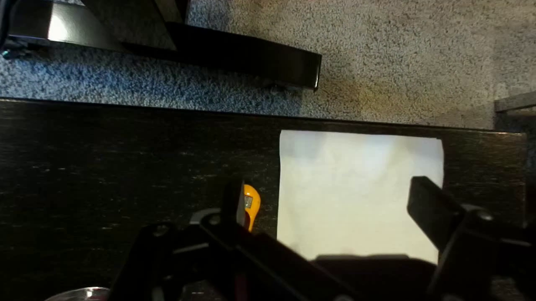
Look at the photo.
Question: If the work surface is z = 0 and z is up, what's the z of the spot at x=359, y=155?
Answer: About 0 mm.

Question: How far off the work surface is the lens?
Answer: About 288 mm.

